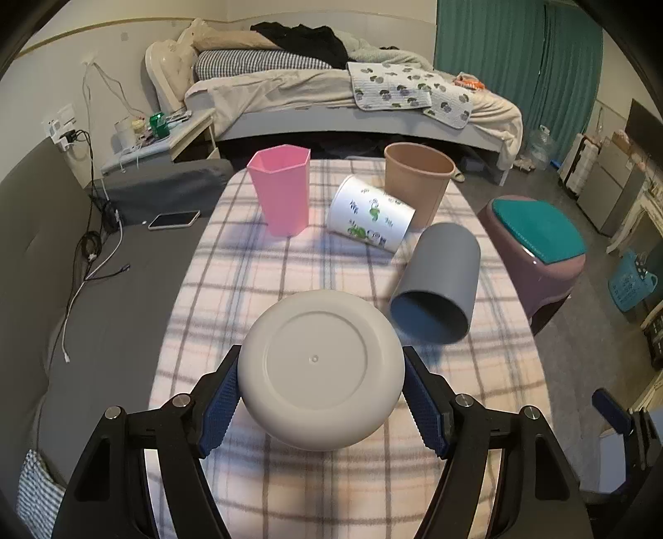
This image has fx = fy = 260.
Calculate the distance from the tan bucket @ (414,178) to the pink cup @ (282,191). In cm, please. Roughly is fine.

14 cm

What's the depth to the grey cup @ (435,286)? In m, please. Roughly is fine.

0.17 m

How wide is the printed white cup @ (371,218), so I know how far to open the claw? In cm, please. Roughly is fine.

8 cm

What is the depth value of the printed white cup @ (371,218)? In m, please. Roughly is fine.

0.25 m

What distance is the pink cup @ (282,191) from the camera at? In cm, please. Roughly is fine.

25 cm

